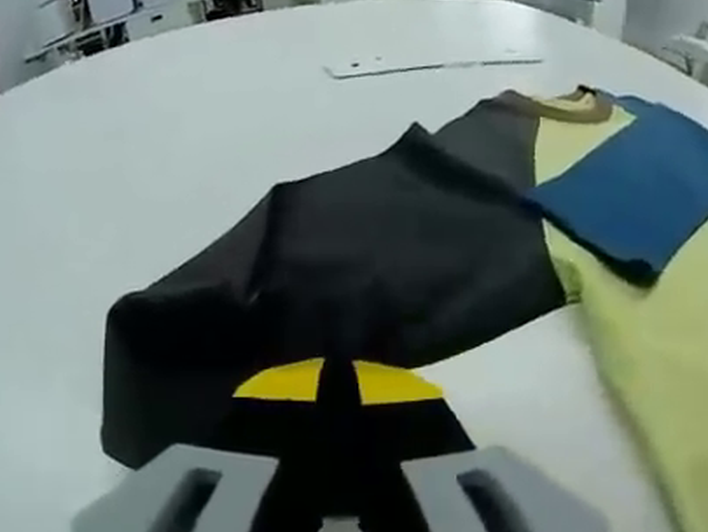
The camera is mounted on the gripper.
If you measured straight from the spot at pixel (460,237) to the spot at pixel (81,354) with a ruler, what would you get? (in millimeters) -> 186
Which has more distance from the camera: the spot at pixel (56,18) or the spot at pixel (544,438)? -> spot at pixel (56,18)
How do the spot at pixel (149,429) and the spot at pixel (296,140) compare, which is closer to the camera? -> spot at pixel (149,429)
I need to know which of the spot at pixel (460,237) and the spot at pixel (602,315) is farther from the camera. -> spot at pixel (460,237)
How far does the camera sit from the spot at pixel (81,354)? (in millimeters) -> 130
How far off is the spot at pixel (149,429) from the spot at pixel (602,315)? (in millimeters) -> 181
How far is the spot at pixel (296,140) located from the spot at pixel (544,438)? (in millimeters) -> 233
